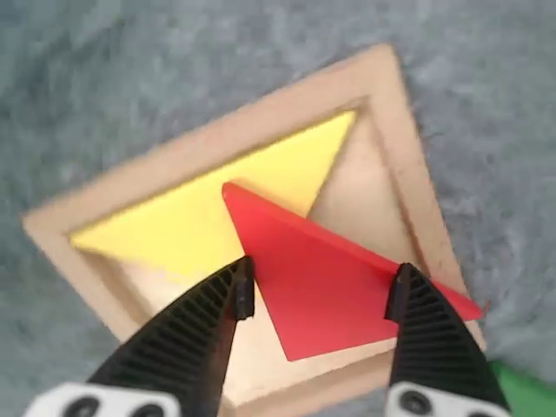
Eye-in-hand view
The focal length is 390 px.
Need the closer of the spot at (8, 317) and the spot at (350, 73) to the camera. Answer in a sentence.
The spot at (350, 73) is the nearer one.

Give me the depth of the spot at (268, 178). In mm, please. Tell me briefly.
Depth: 114 millimetres.

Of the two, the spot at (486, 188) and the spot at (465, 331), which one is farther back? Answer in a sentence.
It would be the spot at (486, 188).

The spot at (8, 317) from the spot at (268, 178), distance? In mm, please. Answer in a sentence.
I get 124 millimetres.

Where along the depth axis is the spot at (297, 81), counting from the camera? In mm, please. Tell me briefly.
About 112 millimetres from the camera.

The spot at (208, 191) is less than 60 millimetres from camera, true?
nope

